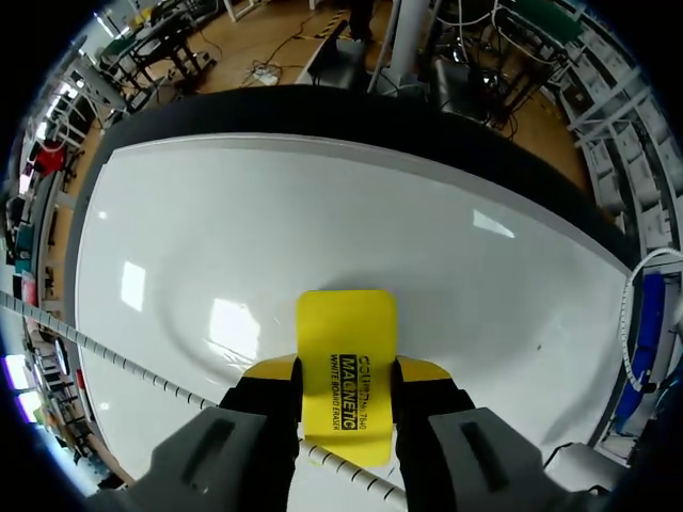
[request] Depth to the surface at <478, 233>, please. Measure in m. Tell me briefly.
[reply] Looks like 0.138 m.
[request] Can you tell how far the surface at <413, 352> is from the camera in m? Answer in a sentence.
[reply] The camera is 0.130 m from the surface at <413, 352>.
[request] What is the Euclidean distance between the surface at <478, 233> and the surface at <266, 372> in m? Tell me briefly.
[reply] Around 0.152 m, point to point.
